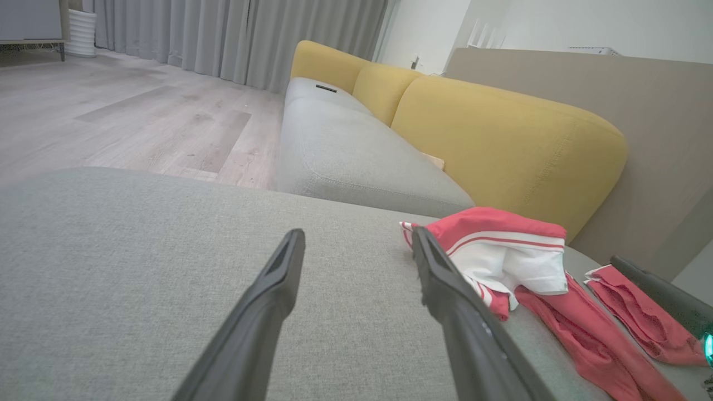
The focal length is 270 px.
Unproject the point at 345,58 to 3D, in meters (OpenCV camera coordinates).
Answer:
(-0.112, -1.498, 2.616)

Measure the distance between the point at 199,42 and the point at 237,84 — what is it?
58.3 cm

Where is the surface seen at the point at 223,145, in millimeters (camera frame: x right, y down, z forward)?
(-729, -373, 1482)

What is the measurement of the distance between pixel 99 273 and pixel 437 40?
231.1 cm

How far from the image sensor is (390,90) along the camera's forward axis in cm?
175.9

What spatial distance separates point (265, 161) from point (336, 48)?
8.446ft

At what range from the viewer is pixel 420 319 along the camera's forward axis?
0.268 m

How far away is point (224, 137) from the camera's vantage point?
1.570 metres

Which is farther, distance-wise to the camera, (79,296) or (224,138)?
(224,138)

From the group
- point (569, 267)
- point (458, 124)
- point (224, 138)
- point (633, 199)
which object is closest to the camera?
point (569, 267)

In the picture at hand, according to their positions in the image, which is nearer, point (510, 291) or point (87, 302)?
point (87, 302)

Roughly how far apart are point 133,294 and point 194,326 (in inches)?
2.26

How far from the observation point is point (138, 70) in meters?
2.402

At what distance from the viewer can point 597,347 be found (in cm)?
27.2

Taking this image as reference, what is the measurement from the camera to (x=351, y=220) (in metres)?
0.411

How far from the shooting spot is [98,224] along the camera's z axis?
262 millimetres

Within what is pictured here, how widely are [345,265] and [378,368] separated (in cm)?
11.6

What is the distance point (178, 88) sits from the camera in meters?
2.215

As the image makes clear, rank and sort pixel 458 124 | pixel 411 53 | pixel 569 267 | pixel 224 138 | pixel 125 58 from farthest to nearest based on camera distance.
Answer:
1. pixel 125 58
2. pixel 411 53
3. pixel 224 138
4. pixel 458 124
5. pixel 569 267

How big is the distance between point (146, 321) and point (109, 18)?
13.495 feet

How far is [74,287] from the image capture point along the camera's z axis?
19.7cm

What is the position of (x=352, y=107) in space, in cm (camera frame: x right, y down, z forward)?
(-2.6, -63.0, 162.4)

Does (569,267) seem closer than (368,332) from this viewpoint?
No
